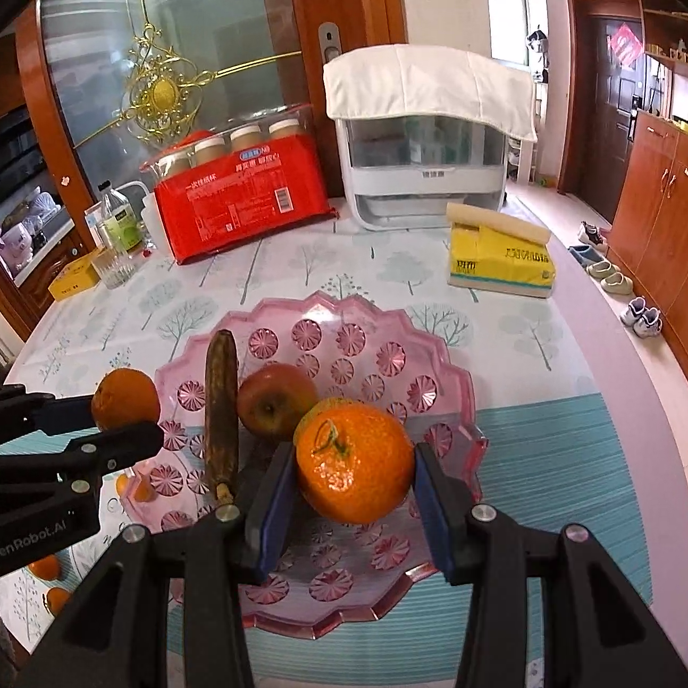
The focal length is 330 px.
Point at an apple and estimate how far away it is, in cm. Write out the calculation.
Position in the image: (277, 394)
Edge pixels: (251, 432), (297, 367)
Size in pixels = sqrt((297 - 251)**2 + (432 - 367)**2) = 80 px
Actual size ~ 6.4 cm
Distance from the camera = focal length * actual size / size in pixels = 330 * 6.4 / 80 = 26.4 cm
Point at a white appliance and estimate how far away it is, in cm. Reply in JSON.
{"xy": [443, 128], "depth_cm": 35.5}
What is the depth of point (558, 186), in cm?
227.6
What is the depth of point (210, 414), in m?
0.25
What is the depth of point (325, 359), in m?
0.30
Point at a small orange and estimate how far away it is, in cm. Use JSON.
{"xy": [354, 452], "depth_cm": 10.0}
